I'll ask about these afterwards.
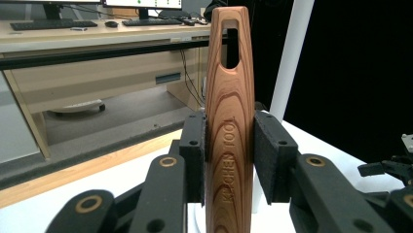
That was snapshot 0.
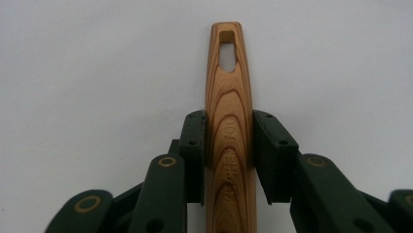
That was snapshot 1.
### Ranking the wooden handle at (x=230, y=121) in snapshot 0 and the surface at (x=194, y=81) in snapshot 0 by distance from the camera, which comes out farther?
the surface at (x=194, y=81) in snapshot 0

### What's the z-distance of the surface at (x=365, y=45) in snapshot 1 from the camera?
0.12 metres

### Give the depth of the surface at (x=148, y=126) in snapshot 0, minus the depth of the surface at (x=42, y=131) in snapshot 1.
1.64 metres

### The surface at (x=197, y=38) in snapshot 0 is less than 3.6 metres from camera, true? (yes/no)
yes

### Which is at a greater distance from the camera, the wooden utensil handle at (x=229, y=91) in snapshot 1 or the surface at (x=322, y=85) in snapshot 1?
the surface at (x=322, y=85) in snapshot 1

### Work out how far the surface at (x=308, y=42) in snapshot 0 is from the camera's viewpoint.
1.24 metres

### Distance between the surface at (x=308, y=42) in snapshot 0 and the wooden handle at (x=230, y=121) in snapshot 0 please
1.36 metres

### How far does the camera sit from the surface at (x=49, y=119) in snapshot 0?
1.77 metres

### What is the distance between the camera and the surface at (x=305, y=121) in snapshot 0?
1.41 metres

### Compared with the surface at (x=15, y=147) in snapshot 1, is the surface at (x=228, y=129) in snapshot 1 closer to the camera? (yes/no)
yes

